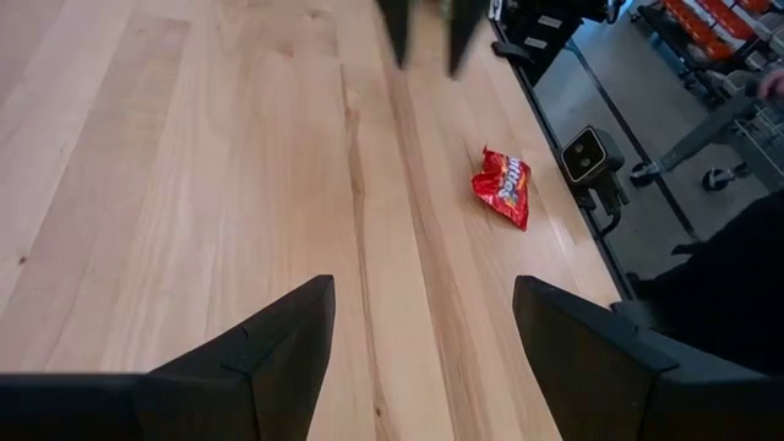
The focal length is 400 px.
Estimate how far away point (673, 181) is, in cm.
207.9
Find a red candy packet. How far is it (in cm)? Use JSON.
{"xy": [499, 183], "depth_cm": 35.5}
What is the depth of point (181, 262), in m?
0.239
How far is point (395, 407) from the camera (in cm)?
23.1
